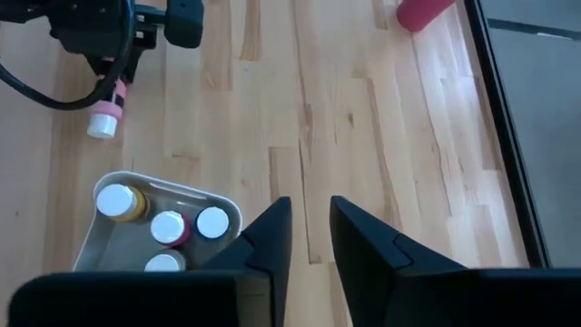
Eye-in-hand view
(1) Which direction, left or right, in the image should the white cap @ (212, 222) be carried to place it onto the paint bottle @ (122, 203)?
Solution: left
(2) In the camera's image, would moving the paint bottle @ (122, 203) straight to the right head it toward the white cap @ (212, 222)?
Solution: yes
